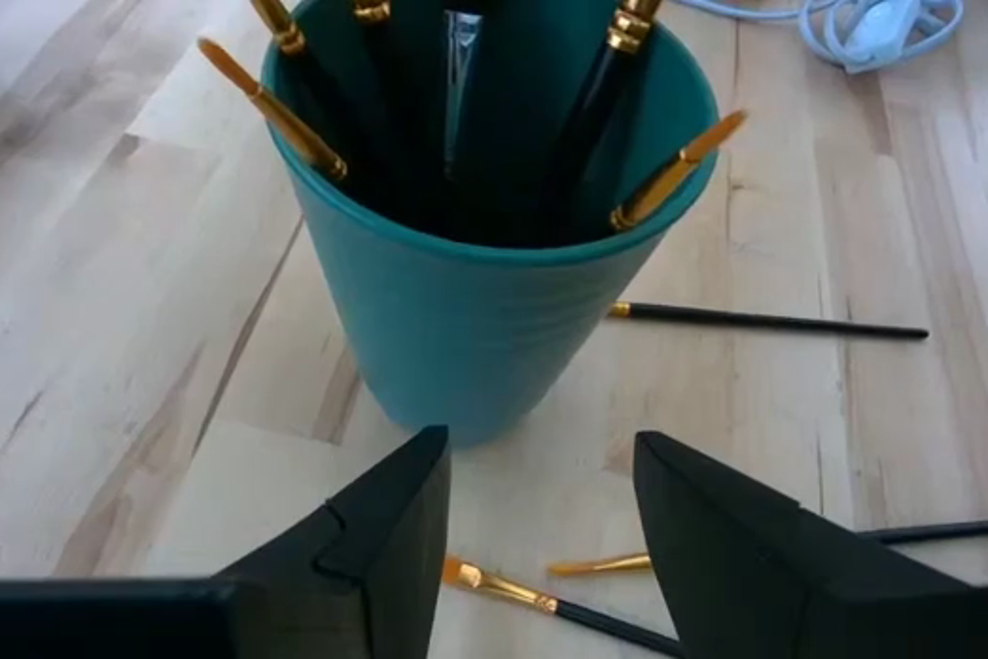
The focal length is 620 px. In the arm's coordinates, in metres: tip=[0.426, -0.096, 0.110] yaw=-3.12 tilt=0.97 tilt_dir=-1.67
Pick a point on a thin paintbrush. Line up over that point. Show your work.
Thin paintbrush: at (464, 574)
Where the gripper would land: (469, 582)
Gap right in the image ≈ -0.001 m
Gap up in the image ≈ 0.002 m
Image right, in the arm's axes = (cos(yaw), sin(yaw)) = (cos(-3.12), sin(-3.12)) = (-1.000, -0.022)
Image up, in the arm's axes = (-sin(yaw), cos(yaw)) = (0.022, -1.000)
Move = gap right * image right + gap up * image up = -0.001 * (-1.000, -0.022) + 0.002 * (0.022, -1.000) = (0.001, -0.002) m
Goal = tip + move = (0.426, -0.096) + (0.001, -0.002) = (0.427, -0.098) m
Distance to move = sqrt(0.001^2 + (-0.002)^2) = 0.002 m
Already lined up (within 0.02 m)? 0.002 < 0.02, so yes
